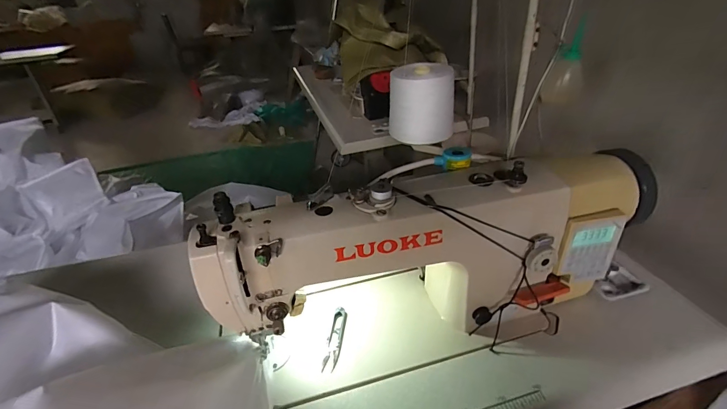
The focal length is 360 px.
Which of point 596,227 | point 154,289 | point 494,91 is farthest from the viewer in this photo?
point 494,91

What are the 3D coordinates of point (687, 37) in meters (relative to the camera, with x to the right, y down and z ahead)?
(0.669, -0.344, 0.753)

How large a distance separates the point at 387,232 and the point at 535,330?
301 mm

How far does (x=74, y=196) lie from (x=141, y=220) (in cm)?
47.3

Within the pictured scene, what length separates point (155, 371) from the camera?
1.403 ft

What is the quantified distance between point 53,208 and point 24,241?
0.16m

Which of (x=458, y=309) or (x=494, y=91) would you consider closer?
(x=458, y=309)

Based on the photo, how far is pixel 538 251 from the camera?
0.46 metres

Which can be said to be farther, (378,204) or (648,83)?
(648,83)

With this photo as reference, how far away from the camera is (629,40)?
2.716 ft

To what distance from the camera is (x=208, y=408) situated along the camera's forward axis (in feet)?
1.33

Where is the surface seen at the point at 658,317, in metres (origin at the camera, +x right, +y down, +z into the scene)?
(0.474, 0.181, 0.585)

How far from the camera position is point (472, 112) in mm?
1322

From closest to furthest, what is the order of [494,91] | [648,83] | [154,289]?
[154,289] → [648,83] → [494,91]

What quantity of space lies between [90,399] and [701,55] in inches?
45.49

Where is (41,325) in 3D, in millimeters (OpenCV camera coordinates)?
(-434, 163, 492)

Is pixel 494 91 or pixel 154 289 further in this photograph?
pixel 494 91

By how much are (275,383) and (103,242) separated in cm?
113.3

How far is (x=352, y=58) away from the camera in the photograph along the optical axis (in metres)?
1.23

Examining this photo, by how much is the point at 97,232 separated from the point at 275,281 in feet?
4.04

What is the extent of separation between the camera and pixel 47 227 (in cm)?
145.0

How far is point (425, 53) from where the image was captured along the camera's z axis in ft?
4.26

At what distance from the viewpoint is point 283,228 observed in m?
0.40
